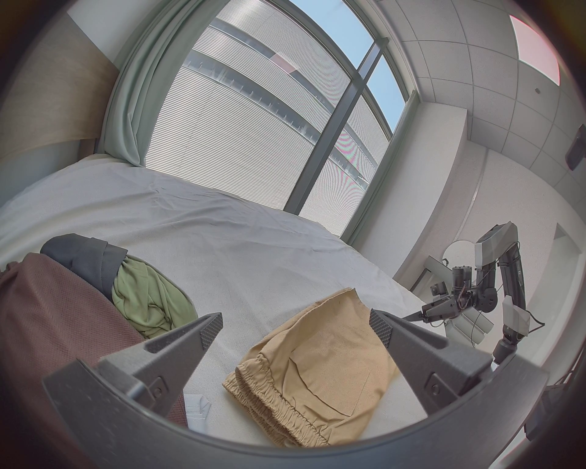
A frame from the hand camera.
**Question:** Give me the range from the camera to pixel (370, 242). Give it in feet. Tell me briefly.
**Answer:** The range from the camera to pixel (370, 242) is 6.6 ft.

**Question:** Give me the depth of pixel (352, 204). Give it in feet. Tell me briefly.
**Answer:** From the viewpoint of this photo, pixel (352, 204) is 6.7 ft away.

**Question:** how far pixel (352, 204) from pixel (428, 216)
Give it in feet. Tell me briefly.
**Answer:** In the real scene, pixel (352, 204) and pixel (428, 216) are separated by 3.3 ft, point to point.

